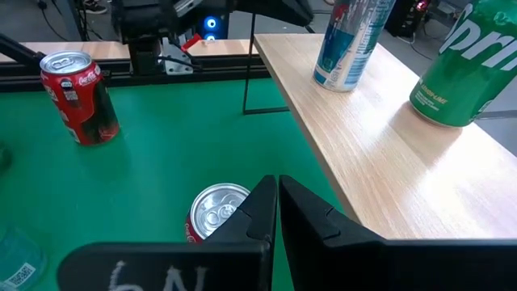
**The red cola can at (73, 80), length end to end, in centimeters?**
12.6 cm or so.

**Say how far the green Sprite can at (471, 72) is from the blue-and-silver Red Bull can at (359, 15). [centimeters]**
The distance is about 10.8 cm.

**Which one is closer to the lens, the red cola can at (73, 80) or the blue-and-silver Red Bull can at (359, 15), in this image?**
the blue-and-silver Red Bull can

